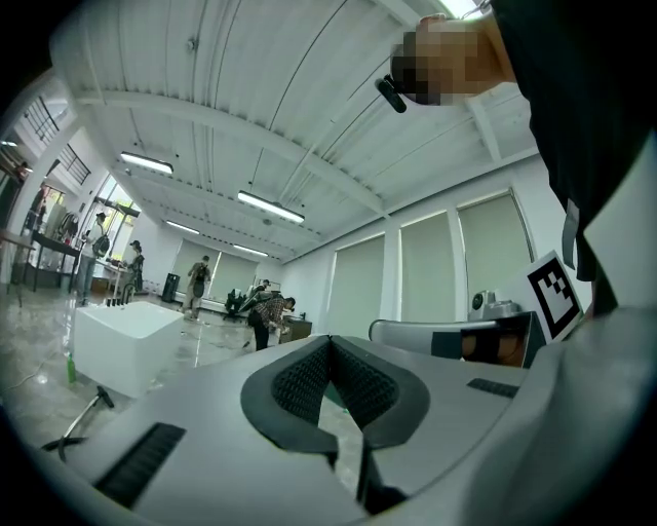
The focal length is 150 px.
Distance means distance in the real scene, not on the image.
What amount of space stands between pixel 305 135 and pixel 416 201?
1.87 m

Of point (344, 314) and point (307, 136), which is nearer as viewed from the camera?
point (307, 136)

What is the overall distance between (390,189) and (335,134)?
3.776 feet

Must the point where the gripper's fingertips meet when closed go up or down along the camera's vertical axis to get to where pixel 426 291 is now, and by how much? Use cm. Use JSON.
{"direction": "down", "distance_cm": 33.1}

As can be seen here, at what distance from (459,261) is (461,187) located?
1037mm

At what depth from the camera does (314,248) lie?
4418mm

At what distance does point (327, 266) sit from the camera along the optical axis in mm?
3727

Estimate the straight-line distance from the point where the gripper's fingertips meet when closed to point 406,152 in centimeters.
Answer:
213.2

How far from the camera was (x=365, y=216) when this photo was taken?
9.170ft

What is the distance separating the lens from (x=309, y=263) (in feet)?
15.06

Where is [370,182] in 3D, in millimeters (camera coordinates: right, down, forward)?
(609, -1165, 2089)

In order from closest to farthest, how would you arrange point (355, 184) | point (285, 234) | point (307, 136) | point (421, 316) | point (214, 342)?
point (307, 136) → point (421, 316) → point (355, 184) → point (214, 342) → point (285, 234)

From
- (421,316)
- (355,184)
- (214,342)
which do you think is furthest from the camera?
(214,342)

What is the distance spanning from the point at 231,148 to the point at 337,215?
213.2 cm

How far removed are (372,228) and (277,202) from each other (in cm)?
177.2

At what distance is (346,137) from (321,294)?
3070mm

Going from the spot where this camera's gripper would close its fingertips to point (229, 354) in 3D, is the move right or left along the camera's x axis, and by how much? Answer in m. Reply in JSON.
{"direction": "left", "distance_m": 1.730}

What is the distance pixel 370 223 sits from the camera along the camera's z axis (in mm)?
2955

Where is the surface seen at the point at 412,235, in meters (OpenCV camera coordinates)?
(1.278, -0.400, 2.191)

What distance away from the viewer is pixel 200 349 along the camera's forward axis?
1.97 metres

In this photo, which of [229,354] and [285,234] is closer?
[229,354]

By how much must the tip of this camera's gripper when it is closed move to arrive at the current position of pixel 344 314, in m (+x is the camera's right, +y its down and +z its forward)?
(0.302, 0.972, 2.798)

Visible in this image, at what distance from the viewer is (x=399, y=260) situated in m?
2.24

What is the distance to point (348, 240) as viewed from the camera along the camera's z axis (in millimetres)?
3387

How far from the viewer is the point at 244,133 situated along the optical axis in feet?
4.26

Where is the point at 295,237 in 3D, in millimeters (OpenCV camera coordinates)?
(-956, -695, 4388)
